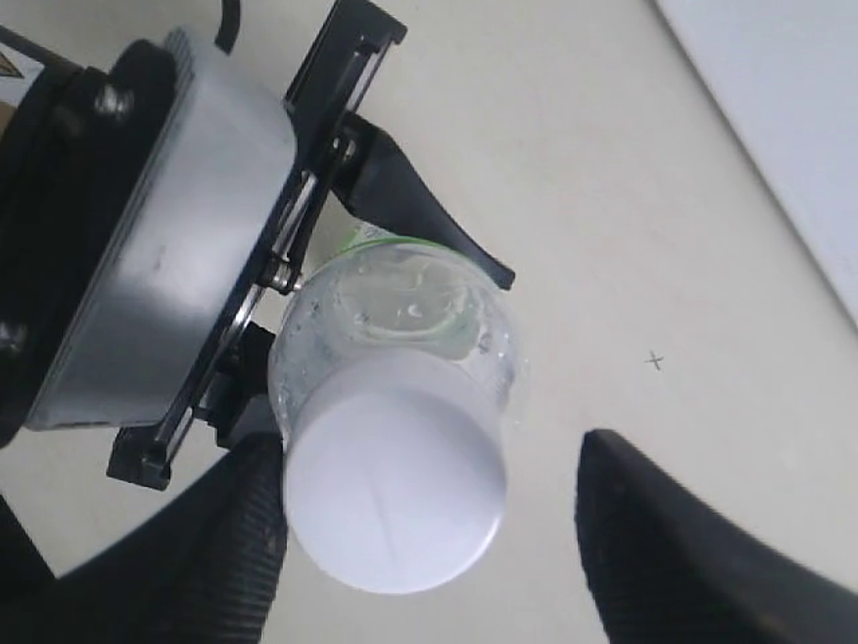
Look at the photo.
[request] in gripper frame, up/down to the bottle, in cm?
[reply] up 2.1 cm
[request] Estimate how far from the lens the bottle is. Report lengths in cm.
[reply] 11.7 cm
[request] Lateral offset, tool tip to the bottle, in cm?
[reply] left 0.7 cm
